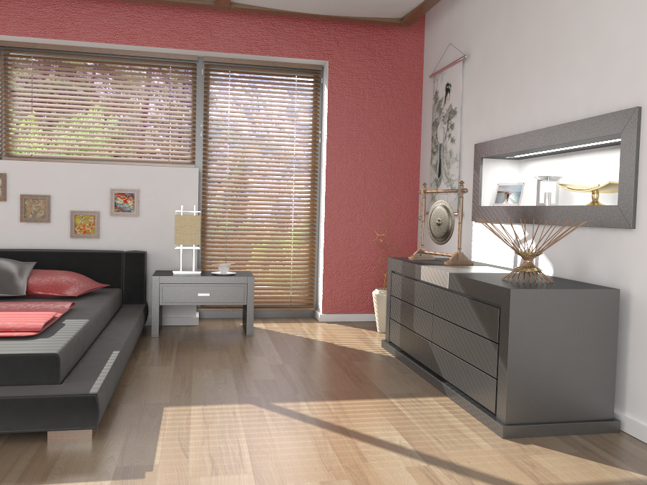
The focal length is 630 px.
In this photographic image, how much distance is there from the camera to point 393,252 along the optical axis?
526cm

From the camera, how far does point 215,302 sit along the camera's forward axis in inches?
176

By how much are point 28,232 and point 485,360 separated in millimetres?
3447

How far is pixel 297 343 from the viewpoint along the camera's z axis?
4290 millimetres

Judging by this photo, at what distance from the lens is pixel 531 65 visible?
351 centimetres

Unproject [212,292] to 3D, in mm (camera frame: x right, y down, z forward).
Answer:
(-780, 349, 4462)

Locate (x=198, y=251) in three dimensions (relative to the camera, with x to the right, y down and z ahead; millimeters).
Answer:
(-1012, 73, 5163)

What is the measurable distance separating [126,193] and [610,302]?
345 cm

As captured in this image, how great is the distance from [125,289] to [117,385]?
59.6 inches

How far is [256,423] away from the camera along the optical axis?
8.75 feet

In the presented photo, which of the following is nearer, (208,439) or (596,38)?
(208,439)

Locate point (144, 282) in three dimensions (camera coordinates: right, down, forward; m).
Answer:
(-1.30, 0.29, 4.62)

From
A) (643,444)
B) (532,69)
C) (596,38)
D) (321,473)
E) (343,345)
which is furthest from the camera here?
(343,345)

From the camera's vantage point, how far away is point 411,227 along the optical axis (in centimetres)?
528

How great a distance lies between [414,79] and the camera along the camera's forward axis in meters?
5.22

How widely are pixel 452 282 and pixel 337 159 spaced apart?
2246 mm

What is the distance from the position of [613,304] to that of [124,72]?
3.94 m

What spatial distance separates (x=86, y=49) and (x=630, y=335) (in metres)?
4.24

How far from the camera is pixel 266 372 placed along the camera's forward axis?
3516mm

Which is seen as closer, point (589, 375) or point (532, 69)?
point (589, 375)

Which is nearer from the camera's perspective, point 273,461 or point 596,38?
point 273,461

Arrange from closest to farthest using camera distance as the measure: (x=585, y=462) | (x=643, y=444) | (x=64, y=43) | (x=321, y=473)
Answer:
(x=321, y=473) → (x=585, y=462) → (x=643, y=444) → (x=64, y=43)

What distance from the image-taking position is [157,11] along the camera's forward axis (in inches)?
189
